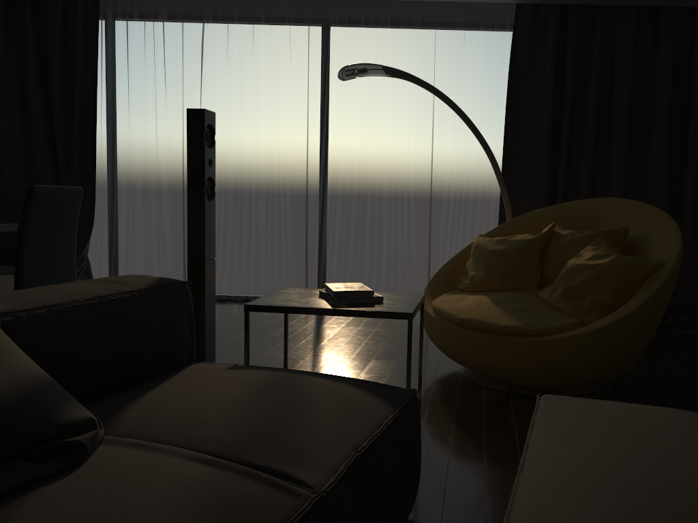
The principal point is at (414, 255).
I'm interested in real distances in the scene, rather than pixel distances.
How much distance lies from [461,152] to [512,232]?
158cm

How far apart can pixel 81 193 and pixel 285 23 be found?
274 centimetres

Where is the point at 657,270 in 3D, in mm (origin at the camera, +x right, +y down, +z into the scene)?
(1142, 68, 2824)

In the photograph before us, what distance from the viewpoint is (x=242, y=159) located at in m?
5.26

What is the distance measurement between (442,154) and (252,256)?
1921 mm

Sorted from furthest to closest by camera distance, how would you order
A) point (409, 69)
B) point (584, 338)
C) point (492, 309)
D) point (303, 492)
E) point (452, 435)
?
point (409, 69) > point (492, 309) > point (584, 338) > point (452, 435) > point (303, 492)

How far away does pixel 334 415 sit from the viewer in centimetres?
147

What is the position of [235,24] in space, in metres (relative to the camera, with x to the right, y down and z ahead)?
(-1.54, -1.99, 5.16)

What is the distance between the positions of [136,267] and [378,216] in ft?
7.26

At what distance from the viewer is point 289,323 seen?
4499 mm

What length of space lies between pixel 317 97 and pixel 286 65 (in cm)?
38

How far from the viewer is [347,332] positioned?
4262mm

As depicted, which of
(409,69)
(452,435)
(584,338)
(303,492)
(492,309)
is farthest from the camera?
(409,69)

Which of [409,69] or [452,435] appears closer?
[452,435]

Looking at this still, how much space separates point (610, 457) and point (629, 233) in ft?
7.43

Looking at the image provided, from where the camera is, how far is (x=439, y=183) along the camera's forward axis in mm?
5305

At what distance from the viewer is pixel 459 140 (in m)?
5.28

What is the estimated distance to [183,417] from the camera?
1352mm

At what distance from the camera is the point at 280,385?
1.60 m

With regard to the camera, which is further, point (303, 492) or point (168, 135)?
point (168, 135)

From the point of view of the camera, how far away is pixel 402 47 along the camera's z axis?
518 cm

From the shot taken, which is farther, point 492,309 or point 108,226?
point 108,226

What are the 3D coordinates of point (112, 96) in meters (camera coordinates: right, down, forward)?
(-2.65, -1.40, 5.27)
